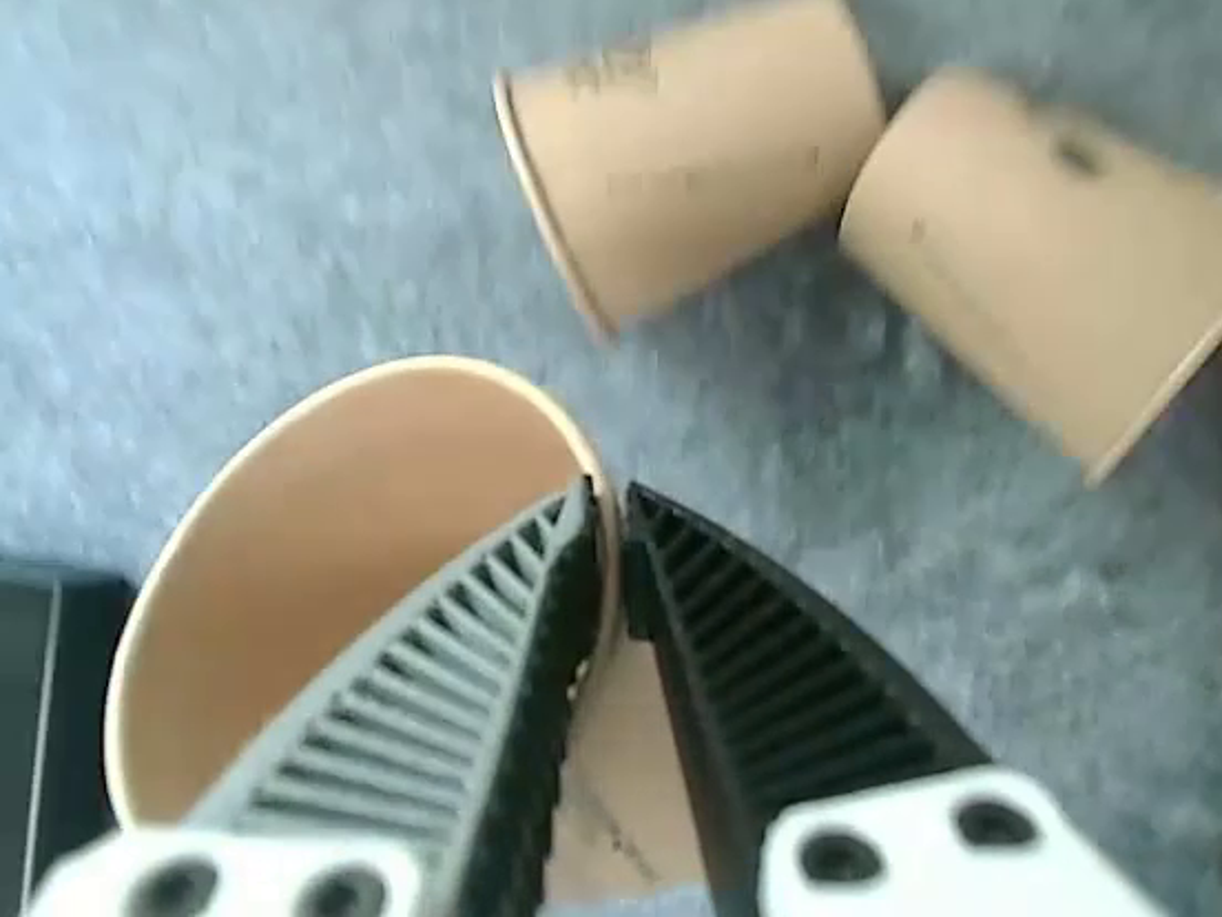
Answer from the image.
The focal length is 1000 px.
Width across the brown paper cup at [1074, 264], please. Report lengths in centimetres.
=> Approx. 6cm
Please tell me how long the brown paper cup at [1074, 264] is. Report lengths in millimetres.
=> Approx. 89mm
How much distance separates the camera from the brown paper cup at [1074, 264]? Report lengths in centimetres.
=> Approx. 22cm
